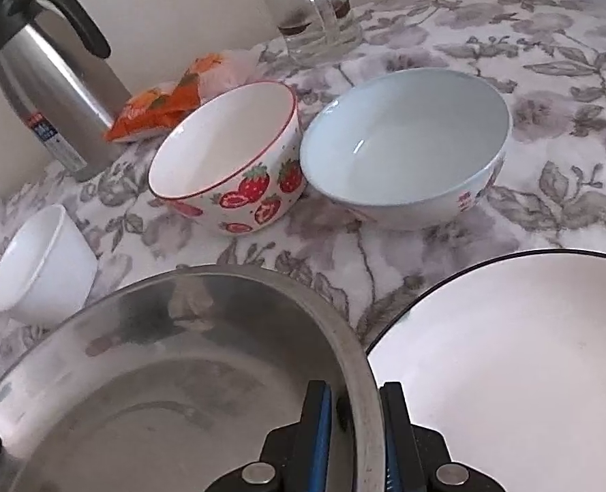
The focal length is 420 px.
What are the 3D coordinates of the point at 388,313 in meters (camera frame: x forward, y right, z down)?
(0.206, 0.043, 0.034)

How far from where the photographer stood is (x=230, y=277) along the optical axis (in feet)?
0.547

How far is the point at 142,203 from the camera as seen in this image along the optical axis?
1.232 feet

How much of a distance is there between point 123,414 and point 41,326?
0.662 feet

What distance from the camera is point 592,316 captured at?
5.93 inches

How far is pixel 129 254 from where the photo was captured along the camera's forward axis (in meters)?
0.336

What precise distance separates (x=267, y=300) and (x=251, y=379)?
0.105 feet

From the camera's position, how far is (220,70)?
404 millimetres

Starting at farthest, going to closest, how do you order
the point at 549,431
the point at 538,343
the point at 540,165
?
the point at 540,165 → the point at 538,343 → the point at 549,431

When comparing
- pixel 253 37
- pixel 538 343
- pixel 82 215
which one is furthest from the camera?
pixel 253 37

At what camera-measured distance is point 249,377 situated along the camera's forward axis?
156mm

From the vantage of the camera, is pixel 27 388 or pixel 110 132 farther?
pixel 110 132

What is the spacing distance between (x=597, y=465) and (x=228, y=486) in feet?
0.486

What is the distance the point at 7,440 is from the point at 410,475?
224mm

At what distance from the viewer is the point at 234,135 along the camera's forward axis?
313mm

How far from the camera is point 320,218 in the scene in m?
0.266

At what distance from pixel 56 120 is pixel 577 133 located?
50.4 centimetres

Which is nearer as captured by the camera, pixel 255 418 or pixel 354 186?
pixel 255 418

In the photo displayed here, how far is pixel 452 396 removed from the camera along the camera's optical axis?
0.164 m

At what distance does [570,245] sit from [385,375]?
4.65 inches

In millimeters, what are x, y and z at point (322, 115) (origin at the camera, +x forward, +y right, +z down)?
(241, 10, -78)

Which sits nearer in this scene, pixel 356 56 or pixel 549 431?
pixel 549 431

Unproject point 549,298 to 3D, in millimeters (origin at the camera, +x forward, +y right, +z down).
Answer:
(160, 107, 22)
